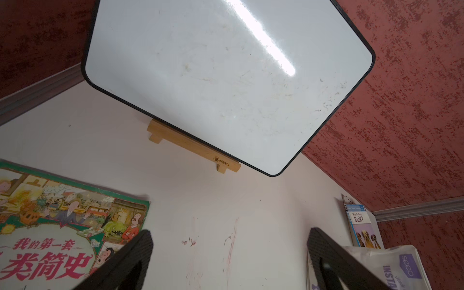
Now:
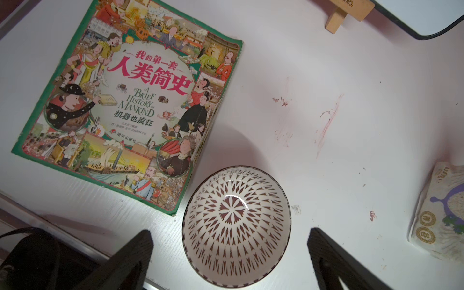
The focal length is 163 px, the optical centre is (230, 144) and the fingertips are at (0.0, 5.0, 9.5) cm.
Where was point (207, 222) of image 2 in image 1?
out of view
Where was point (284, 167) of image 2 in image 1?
out of view
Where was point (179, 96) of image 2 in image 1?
[73, 280]
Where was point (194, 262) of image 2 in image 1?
out of view
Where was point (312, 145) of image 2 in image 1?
[222, 275]
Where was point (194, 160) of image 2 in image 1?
out of view
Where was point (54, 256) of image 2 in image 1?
out of view
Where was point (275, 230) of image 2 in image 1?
out of view
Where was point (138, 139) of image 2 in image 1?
out of view
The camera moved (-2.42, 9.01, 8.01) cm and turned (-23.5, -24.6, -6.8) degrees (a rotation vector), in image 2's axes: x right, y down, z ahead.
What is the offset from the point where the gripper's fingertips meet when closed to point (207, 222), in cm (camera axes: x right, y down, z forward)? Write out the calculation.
Match in image 1: out of view, so can't triangulate
Depth by eye ≈ 20.0 cm
Right of the camera ≈ -2.8 cm
Down from the camera ≈ 9.0 cm
Offset = (right, down, depth) - fingertips = (-2.8, 9.0, 20.0) - (0.0, 5.0, 9.5) = (-2.8, 4.0, 10.5) cm
Between the fingers? no
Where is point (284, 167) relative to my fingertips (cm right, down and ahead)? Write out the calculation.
Match in image 1: out of view, so can't triangulate
Depth by eye ≈ 24.3 cm
Right of the camera = (x - centre x) · depth / focal length = (284 - 230) · 24.3 / 163 = 8.1 cm
Down from the camera = (y - centre y) · depth / focal length = (167 - 144) · 24.3 / 163 = 3.4 cm
Offset = (right, down, depth) - fingertips = (8.1, 3.4, 24.3) - (0.0, 5.0, 9.5) = (8.1, -1.6, 14.8) cm
Between the fingers? no
